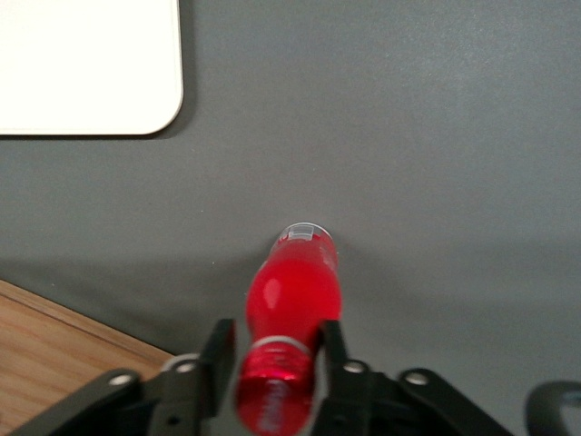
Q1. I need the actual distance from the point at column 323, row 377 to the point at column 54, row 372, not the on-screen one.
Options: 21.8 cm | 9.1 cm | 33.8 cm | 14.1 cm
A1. 21.8 cm

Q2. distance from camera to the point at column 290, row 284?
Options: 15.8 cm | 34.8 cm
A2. 15.8 cm

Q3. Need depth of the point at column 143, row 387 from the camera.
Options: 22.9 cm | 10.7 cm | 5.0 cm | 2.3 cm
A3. 10.7 cm

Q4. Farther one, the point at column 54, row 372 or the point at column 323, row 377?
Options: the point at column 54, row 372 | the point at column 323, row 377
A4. the point at column 54, row 372

